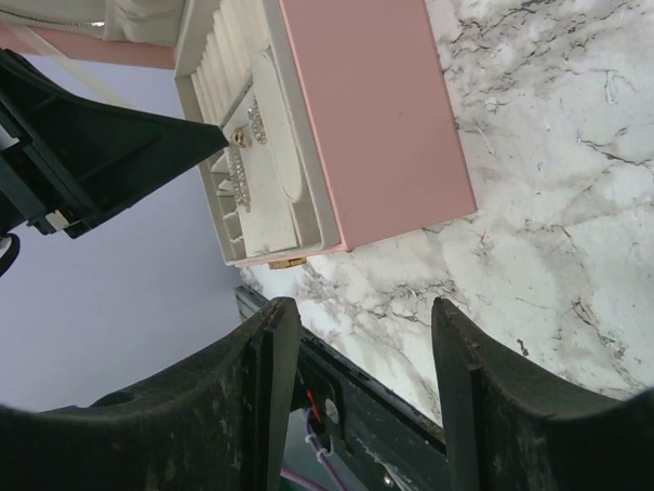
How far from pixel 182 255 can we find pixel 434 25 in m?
0.631

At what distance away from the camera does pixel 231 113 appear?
1.051 ft

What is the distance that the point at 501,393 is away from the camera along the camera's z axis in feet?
0.228

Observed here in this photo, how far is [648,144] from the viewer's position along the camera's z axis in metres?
0.150

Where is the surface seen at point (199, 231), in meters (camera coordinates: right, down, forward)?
(-0.203, -0.022, 0.785)

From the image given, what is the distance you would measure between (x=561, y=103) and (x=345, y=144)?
0.297 feet

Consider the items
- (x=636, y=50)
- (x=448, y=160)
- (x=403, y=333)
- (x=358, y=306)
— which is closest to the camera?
(x=636, y=50)

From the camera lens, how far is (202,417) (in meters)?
0.072

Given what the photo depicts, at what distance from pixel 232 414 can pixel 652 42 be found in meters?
0.165

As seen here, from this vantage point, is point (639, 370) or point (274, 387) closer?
point (274, 387)

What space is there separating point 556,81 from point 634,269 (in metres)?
0.079

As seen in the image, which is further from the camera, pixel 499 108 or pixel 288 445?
pixel 288 445

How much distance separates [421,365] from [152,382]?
0.268m

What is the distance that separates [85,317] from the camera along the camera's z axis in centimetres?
73.8

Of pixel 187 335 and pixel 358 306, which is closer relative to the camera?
pixel 358 306

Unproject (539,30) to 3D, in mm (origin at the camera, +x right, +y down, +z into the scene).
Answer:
(84, -85, 177)

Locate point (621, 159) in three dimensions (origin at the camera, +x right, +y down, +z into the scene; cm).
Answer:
(10.8, -3.2, 16.0)

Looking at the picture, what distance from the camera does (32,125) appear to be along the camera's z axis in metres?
0.246

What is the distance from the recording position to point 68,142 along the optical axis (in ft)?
0.847

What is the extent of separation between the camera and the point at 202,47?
35.6 cm

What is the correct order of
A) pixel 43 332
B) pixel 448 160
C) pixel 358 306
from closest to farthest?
pixel 448 160, pixel 358 306, pixel 43 332

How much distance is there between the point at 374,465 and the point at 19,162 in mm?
381

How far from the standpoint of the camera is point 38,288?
70.7 centimetres
